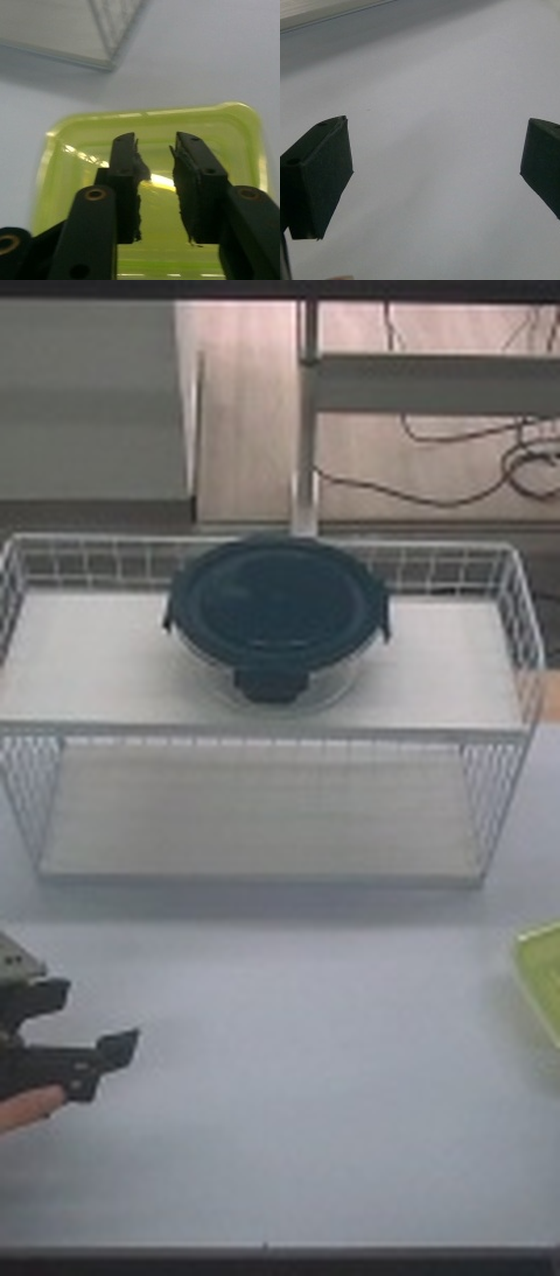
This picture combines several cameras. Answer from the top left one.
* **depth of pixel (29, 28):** 29.7 centimetres.
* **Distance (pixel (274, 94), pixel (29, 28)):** 27.9 centimetres.
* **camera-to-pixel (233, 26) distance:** 27.5 centimetres.
